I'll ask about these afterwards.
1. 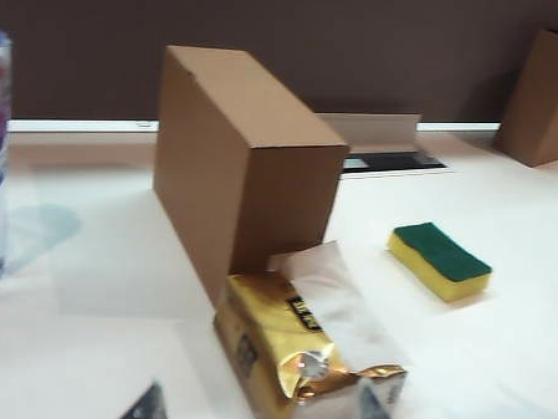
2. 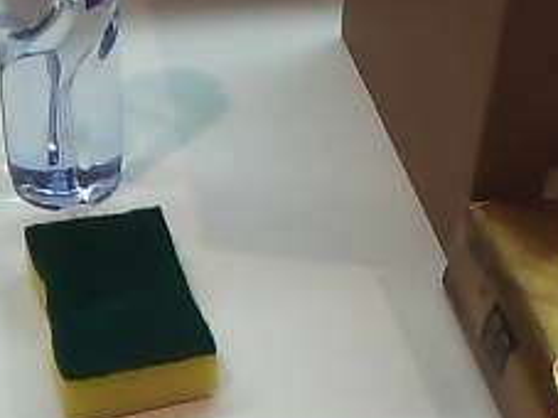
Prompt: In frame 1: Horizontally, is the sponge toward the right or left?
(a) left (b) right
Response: (b)

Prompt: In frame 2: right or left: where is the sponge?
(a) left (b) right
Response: (a)

